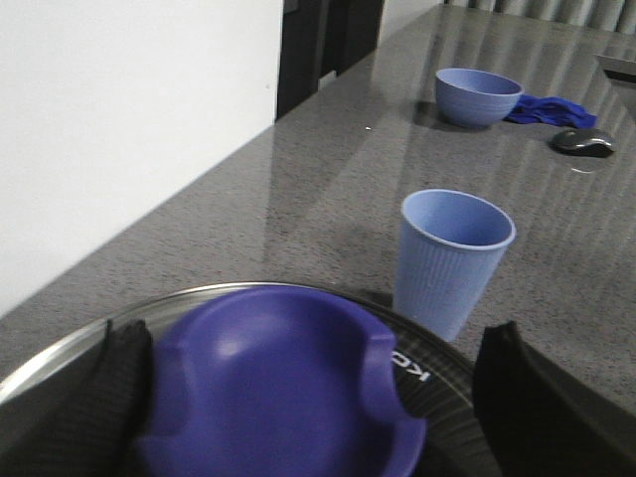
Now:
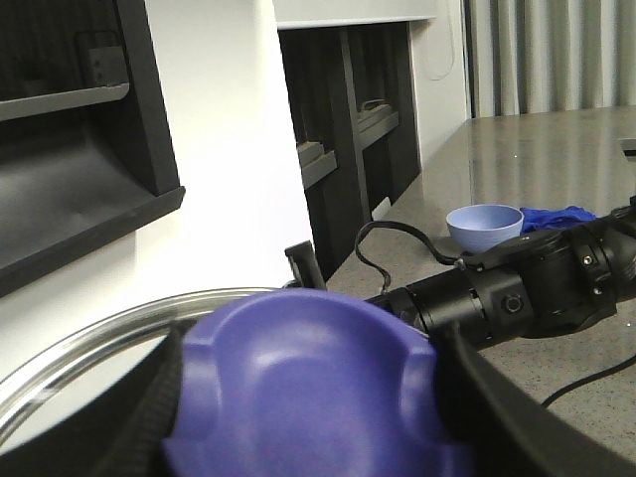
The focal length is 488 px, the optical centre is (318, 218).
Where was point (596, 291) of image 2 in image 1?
out of view
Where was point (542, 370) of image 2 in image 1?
[539, 247]
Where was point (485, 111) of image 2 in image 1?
[459, 1]
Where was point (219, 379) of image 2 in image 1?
moved
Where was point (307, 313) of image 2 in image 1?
moved
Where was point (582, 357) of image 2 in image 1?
[582, 242]
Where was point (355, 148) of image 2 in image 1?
out of view
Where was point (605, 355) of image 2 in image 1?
[607, 244]
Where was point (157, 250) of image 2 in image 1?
out of view
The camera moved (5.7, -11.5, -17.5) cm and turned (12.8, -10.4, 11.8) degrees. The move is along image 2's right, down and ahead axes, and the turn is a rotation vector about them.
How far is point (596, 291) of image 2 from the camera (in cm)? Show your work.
Same point in image 1: out of view, so can't triangulate
Depth by eye ≈ 30.9 cm
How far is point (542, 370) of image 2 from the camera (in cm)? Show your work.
Same point in image 1: (539, 247)
Lens distortion: small
Corrected for the turn = (539, 247) rotated by (-12.8, 10.4, -11.8) degrees = (679, 305)
Disparity in x = 679 - 542 = 137 px
Pixels from centre = 679 - 318 = 361 px
Depth = (focal length × move right - pixels from centre × move ahead) / disparity = (488 × 5.7 - 361 × (-17.5)) / 137 = (2781.6 - (-6317.5)) / 137 = 9099.1 / 137 = 66.4 cm
